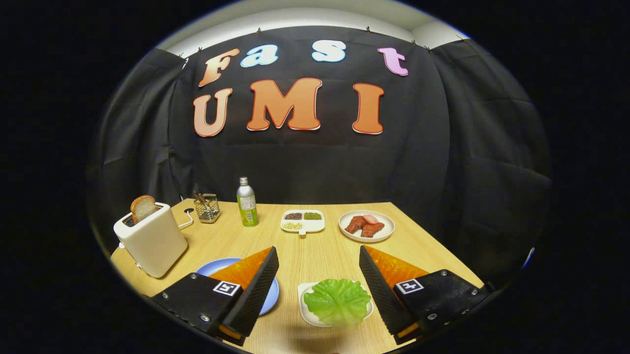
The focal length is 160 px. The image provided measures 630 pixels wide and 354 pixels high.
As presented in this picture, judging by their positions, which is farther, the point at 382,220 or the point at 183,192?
the point at 183,192

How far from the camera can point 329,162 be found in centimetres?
75.5

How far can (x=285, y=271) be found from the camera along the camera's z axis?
0.327 meters

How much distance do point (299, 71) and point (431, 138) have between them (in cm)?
80.4

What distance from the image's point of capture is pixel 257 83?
63.5cm

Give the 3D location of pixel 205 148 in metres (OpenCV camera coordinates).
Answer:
(-0.656, -0.232, 0.745)

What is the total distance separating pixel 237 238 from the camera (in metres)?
0.435

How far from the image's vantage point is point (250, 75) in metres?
0.621

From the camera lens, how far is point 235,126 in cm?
70.9

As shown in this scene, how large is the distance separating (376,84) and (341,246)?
851mm

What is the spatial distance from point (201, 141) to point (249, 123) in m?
0.353

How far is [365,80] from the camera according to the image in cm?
63.3

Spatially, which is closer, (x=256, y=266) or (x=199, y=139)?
(x=256, y=266)

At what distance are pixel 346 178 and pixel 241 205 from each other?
19.67 inches

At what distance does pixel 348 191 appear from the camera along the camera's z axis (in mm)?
796

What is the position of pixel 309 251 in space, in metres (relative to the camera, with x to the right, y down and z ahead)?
(-0.026, 0.217, 0.413)

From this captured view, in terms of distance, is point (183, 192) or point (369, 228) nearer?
point (369, 228)
